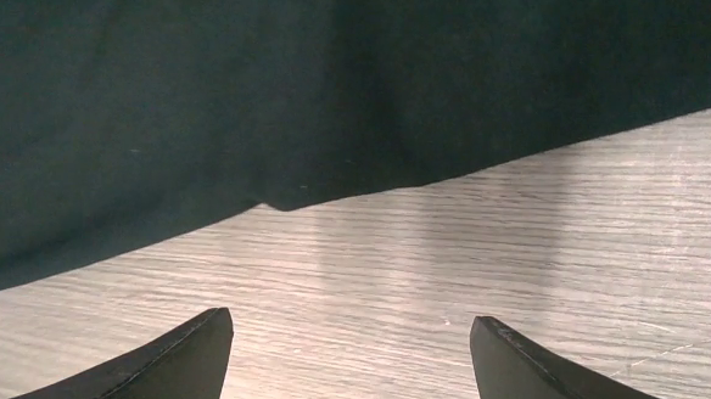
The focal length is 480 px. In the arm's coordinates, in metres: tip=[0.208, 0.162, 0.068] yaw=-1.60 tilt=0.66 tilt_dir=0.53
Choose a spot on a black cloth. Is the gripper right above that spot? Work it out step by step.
Black cloth: pixel (143, 108)
Going straight down, the gripper lands at: (399, 272)
Gap right in the image ~ -0.119 m
Gap up in the image ~ 0.063 m
Image right, in the arm's axes = (cos(yaw), sin(yaw)) = (cos(-1.60), sin(-1.60)) = (-0.029, -1.000)
Image up, in the arm's axes = (-sin(yaw), cos(yaw)) = (1.000, -0.029)
Move = gap right * image right + gap up * image up = -0.119 * (-0.029, -1.000) + 0.063 * (1.000, -0.029) = (0.066, 0.117) m
Target = tip + move = (0.208, 0.162) + (0.066, 0.117) = (0.274, 0.279) m
Length of the move = sqrt(0.066**2 + 0.117**2) = 0.134 m
Lined up (within 0.02 m)? 0.134 >= 0.02, so no
